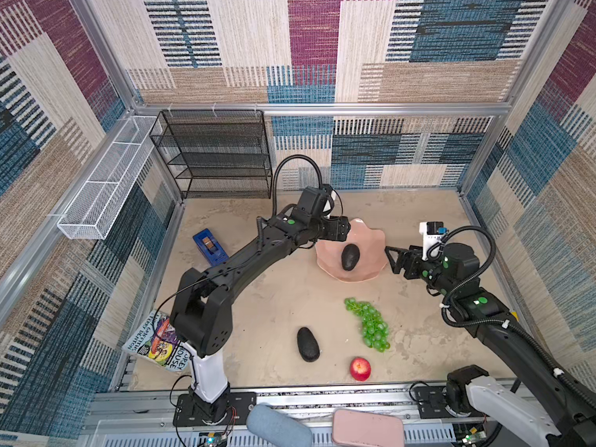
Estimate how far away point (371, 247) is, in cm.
102.6
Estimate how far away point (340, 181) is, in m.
1.24
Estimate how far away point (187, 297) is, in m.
0.49
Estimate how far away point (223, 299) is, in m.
0.46
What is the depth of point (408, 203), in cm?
119.6
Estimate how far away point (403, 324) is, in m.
0.89
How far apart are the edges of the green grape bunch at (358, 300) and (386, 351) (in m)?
0.15
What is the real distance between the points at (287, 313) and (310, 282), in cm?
12.7
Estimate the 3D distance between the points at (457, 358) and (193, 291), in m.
0.73
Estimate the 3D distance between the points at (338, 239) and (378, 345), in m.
0.31
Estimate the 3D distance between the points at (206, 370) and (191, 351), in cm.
6.5
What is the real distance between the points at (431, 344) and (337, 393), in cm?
29.9
